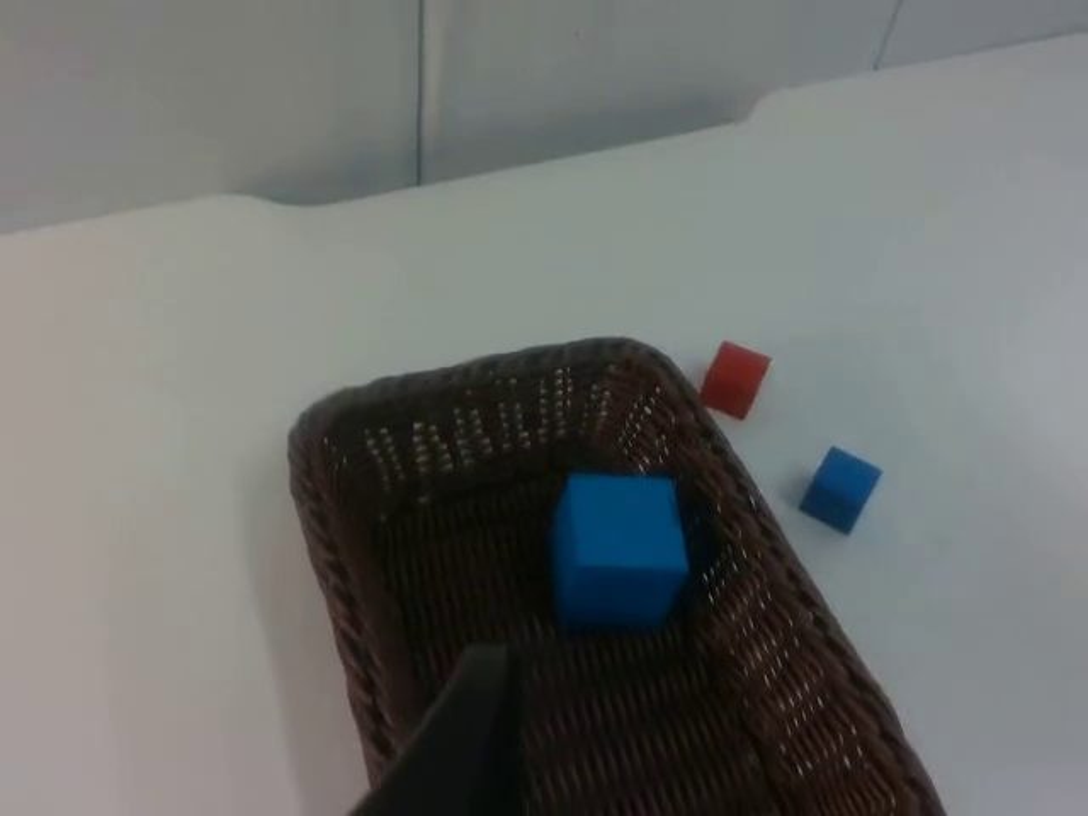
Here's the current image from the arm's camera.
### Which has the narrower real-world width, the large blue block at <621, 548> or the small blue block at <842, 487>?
small blue block

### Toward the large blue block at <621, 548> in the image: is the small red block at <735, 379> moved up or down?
down

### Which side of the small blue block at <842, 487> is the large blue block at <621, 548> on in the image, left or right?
left

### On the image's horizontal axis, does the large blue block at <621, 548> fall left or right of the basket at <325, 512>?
right

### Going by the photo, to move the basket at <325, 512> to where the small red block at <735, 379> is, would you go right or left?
right

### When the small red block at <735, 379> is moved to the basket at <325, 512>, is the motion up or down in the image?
down

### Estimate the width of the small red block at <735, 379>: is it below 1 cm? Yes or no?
No.

